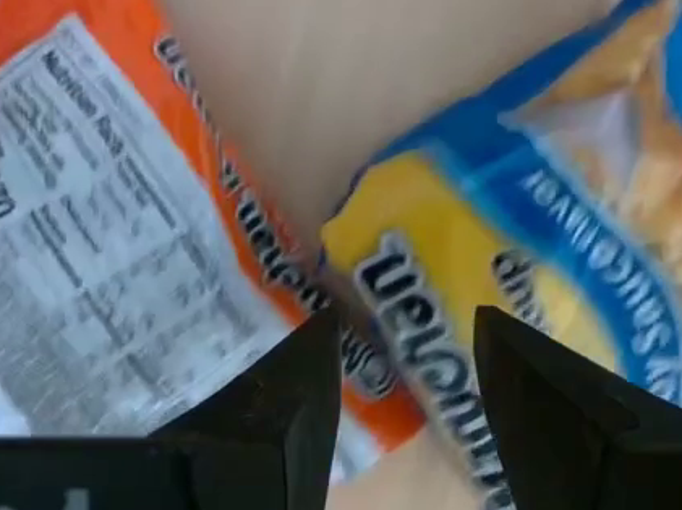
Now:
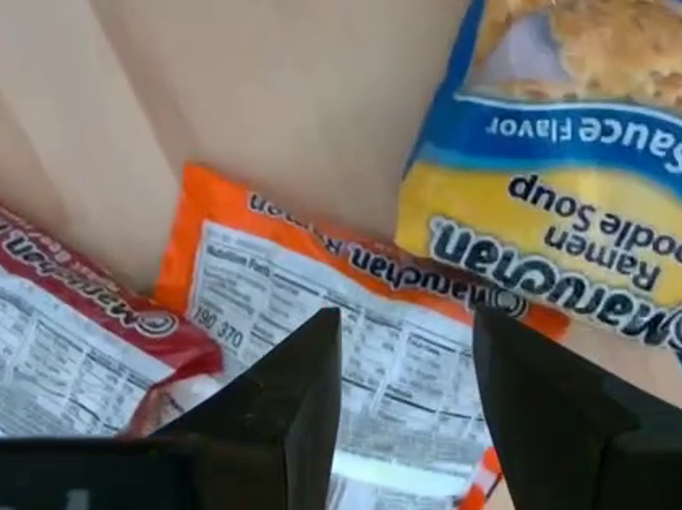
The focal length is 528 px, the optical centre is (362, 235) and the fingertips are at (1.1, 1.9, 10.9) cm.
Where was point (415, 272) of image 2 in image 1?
[301, 275]
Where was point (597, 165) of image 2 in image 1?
[584, 294]
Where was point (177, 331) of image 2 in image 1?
out of view
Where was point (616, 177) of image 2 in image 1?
[589, 320]
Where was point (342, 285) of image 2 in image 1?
[211, 235]
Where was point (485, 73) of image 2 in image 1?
[558, 121]
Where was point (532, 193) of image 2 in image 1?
[513, 280]
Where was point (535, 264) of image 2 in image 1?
[456, 359]
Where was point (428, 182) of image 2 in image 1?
[413, 185]
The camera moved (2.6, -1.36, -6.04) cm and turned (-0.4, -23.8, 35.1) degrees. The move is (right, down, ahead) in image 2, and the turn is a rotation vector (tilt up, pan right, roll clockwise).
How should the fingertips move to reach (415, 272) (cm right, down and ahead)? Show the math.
Match in image 1: (301, 275)
Lens distortion: small
Without the rotation = (301, 275) rotated by (0.4, 23.8, -35.1) degrees = (547, 234)
Shift in x = 547 - 415 = 132 px
Pixels from centre = 547 - 362 = 185 px
Depth = (focal length × move right - pixels from centre × move ahead) / shift = (528 × 2.6 - 185 × (-6.04)) / 132 = (1372.8 - (-1117.4)) / 132 = 2490.2 / 132 = 18.9 cm
Right of the camera = (x - centre x) × depth / focal length = (415 - 362) × 18.9 / 528 = 1.9 cm
Down from the camera = (y - centre y) × depth / focal length = (272 - 235) × 18.9 / 528 = 1.3 cm
Offset = (right, down, depth) - fingertips = (1.9, 1.3, 18.9) - (1.1, 1.9, 10.9) = (0.8, -0.6, 8.0) cm
Between the fingers? no
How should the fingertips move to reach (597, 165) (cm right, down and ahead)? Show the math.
Match in image 1: (584, 294)
Lens distortion: small
Without the rotation = (584, 294) rotated by (0.4, 23.8, -35.1) degrees = (893, 43)
Shift in x = 893 - 597 = 296 px
Pixels from centre = 893 - 362 = 531 px
Depth = (focal length × move right - pixels from centre × move ahead) / shift = (528 × 2.6 - 531 × (-6.04)) / 296 = (1372.8 - (-3207.24)) / 296 = 4580.04 / 296 = 15.5 cm
Right of the camera = (x - centre x) × depth / focal length = (597 - 362) × 15.5 / 528 = 6.9 cm
Down from the camera = (y - centre y) × depth / focal length = (165 - 235) × 15.5 / 528 = -2.1 cm
Offset = (right, down, depth) - fingertips = (6.9, -2.1, 15.5) - (1.1, 1.9, 10.9) = (5.8, -4.0, 4.6) cm
Between the fingers? no
